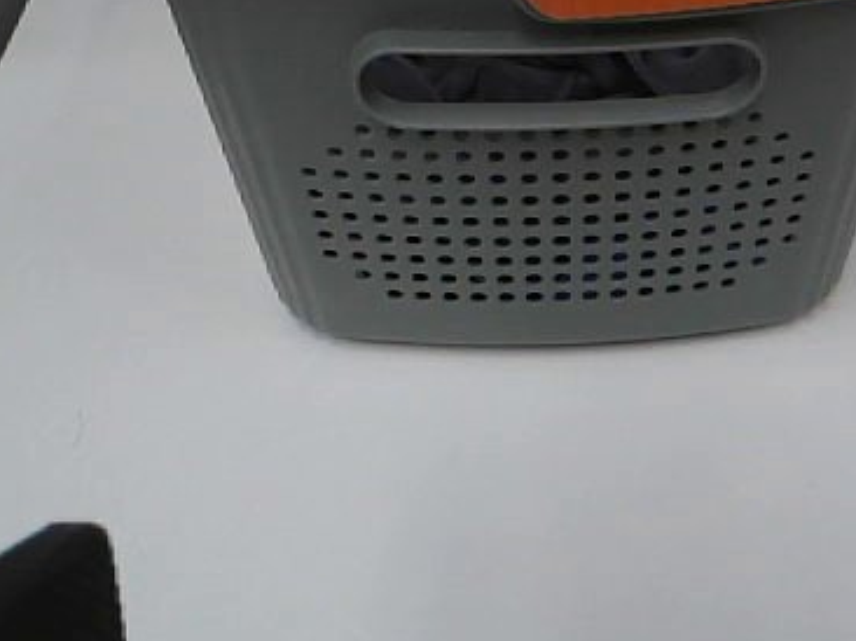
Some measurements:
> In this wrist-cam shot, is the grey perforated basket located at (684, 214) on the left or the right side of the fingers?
right
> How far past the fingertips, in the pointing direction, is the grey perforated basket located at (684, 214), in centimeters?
27.6
